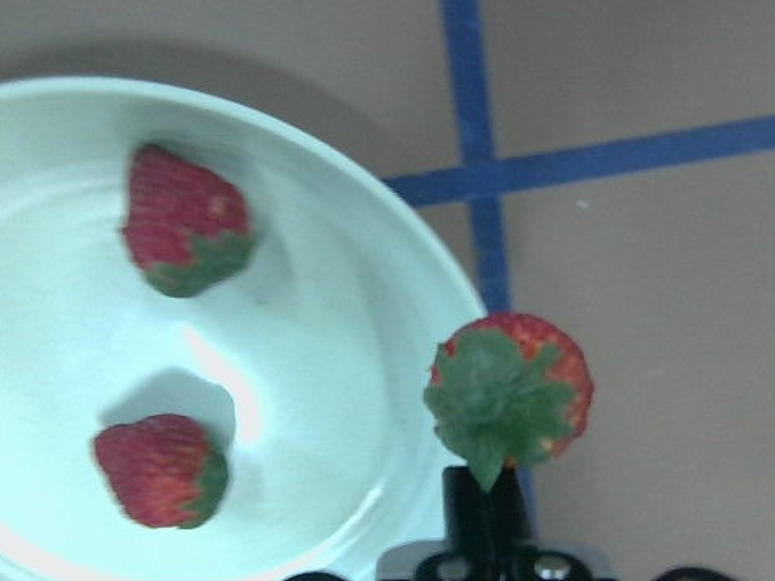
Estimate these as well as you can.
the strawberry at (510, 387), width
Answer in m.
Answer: About 0.032 m across.
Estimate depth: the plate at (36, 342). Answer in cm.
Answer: Depth: 21.4 cm.
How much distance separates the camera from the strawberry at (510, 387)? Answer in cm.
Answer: It's about 14.5 cm away.
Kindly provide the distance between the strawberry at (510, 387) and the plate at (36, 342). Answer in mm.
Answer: ~144 mm
